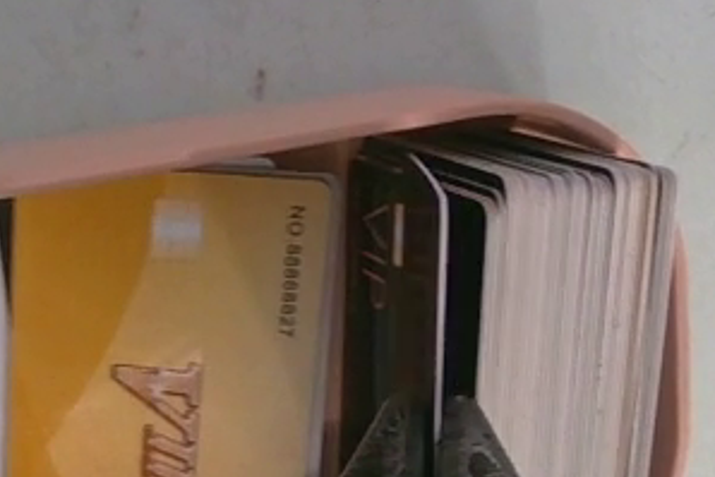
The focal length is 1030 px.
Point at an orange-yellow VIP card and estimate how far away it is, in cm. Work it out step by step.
Position in the image: (173, 272)
Edge pixels: (10, 380), (321, 387)
Size in pixels = √((321 − 10)² + (387 − 380)²) = 311 px
Actual size ≈ 5.5 cm
Distance = focal length × actual size / size in pixels = 1030 × 5.5 / 311 = 18.2 cm
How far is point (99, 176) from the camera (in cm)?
15.2
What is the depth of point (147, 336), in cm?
18.0
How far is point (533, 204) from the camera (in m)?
0.149
